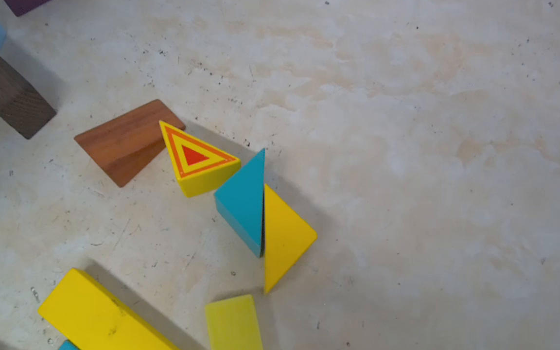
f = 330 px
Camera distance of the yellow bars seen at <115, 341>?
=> ~16 centimetres
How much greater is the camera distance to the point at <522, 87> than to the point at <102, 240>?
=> ~7 centimetres
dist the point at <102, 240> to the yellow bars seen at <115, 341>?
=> ~6 centimetres
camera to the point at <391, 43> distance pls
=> ~27 centimetres
